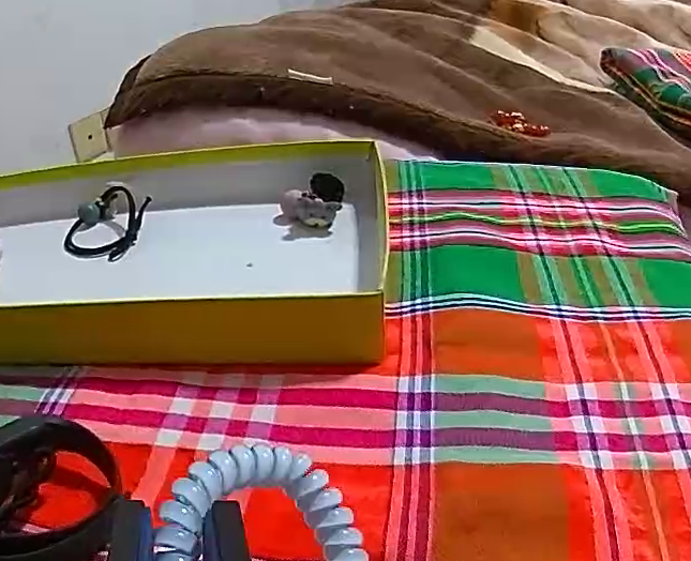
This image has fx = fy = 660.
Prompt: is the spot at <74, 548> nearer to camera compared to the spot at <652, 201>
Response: yes

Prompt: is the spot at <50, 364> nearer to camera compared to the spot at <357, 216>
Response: yes

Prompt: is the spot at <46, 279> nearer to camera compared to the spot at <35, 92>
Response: yes

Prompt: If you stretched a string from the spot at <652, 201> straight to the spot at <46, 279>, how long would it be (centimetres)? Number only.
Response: 34.6

